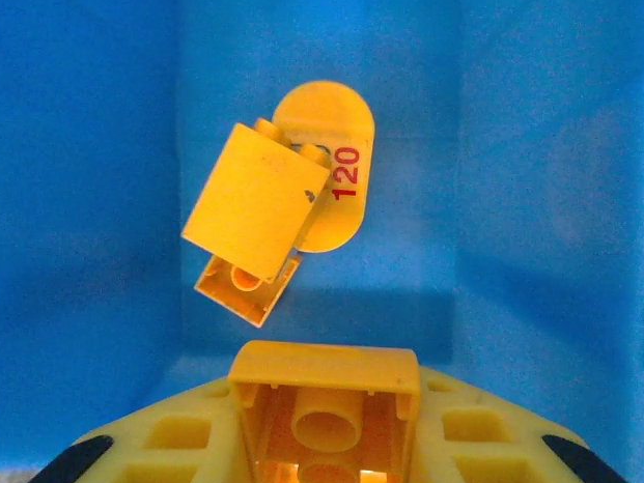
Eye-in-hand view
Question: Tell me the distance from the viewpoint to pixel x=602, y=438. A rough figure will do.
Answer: Roughly 82 mm

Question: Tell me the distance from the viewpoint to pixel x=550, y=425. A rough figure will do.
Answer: Roughly 65 mm

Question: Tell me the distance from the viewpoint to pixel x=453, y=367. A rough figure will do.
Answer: Roughly 183 mm

